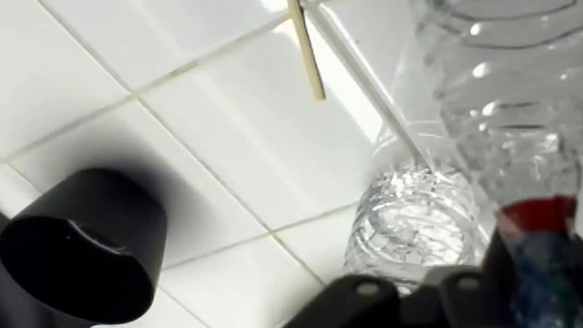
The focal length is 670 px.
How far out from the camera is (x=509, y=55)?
137 mm

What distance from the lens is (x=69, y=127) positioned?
0.386m

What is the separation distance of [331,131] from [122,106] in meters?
0.109

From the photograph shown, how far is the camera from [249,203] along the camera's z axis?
39.1cm

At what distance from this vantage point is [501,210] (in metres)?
0.135

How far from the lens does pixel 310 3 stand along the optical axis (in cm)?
29.2

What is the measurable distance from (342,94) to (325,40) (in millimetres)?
29

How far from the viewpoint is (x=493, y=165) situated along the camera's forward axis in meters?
0.136

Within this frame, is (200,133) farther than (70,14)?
Yes

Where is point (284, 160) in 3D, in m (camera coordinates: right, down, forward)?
(-0.003, -0.002, 0.360)

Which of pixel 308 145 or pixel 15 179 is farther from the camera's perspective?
pixel 15 179

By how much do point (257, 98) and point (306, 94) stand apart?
26mm

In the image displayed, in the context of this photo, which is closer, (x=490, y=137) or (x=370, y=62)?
(x=490, y=137)

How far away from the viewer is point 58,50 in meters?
0.350

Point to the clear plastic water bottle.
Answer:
(524, 22)

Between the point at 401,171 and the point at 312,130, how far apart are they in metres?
0.050

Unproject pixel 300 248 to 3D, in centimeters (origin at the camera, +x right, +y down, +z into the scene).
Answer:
(0.6, 5.1, 40.6)

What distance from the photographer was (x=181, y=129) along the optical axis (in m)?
0.364
